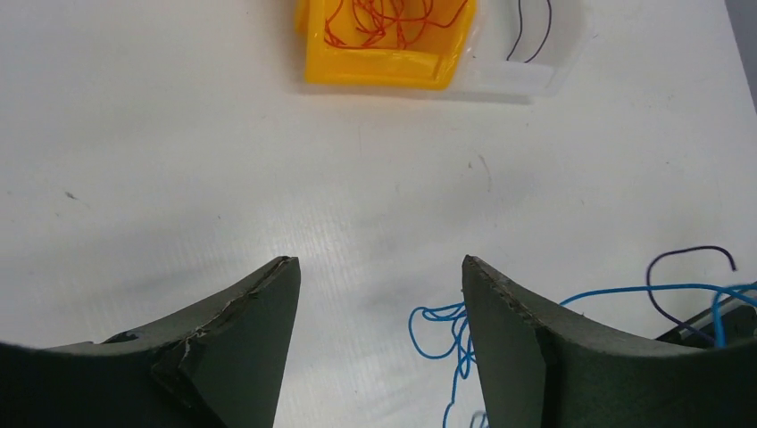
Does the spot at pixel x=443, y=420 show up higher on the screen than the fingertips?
no
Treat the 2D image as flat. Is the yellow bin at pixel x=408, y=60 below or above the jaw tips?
above
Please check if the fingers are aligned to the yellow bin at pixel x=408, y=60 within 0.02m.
no
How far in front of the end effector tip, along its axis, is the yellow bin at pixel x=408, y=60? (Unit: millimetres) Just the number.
200
